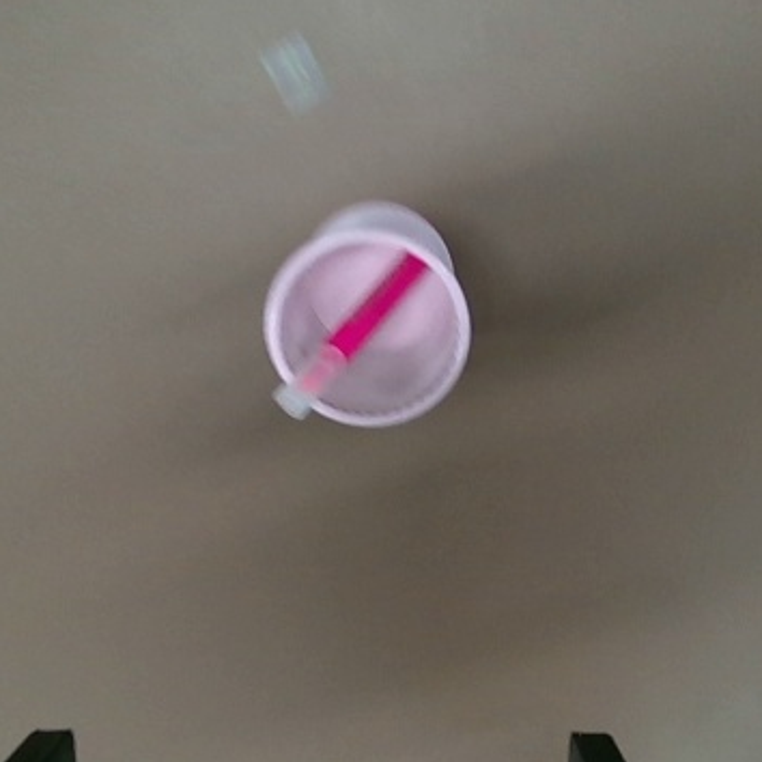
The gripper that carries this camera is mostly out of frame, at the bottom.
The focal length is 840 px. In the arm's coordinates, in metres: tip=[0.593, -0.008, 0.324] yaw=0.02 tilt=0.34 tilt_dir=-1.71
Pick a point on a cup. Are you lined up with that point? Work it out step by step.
Cup: at (420, 364)
Where the gripper would land: (388, 323)
Error right in the image ≈ 0.017 m
Error up in the image ≈ -0.018 m
Image right, in the arm's axes = (cos(yaw), sin(yaw)) = (cos(0.02), sin(0.02)) = (1.000, 0.020)
Image up, in the arm's axes = (-sin(yaw), cos(yaw)) = (-0.020, 1.000)
Move = error right * image right + error up * image up = 0.017 * (1.000, 0.020) + (-0.018) * (-0.020, 1.000) = (0.017, -0.018) m
New position = tip + move = (0.593, -0.008) + (0.017, -0.018) = (0.610, -0.026) m
Distance to move = sqrt(0.017^2 + (-0.018)^2) = 0.025 m
Lined up (within 0.02 m)? 0.025 >= 0.02, so no
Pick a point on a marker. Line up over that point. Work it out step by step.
Marker: at (369, 317)
Where the gripper would land: (388, 323)
Error right in the image ≈ -0.008 m
Error up in the image ≈ 0.010 m
Image right, in the arm's axes = (cos(yaw), sin(yaw)) = (cos(0.02), sin(0.02)) = (1.000, 0.020)
Image up, in the arm's axes = (-sin(yaw), cos(yaw)) = (-0.020, 1.000)
Move = error right * image right + error up * image up = -0.008 * (1.000, 0.020) + 0.010 * (-0.020, 1.000) = (-0.008, 0.010) m
New position = tip + move = (0.593, -0.008) + (-0.008, 0.010) = (0.585, 0.002) m
Distance to move = sqrt((-0.008)^2 + 0.010^2) = 0.013 m
Lined up already (within 0.02 m)? 0.013 < 0.02, so yes
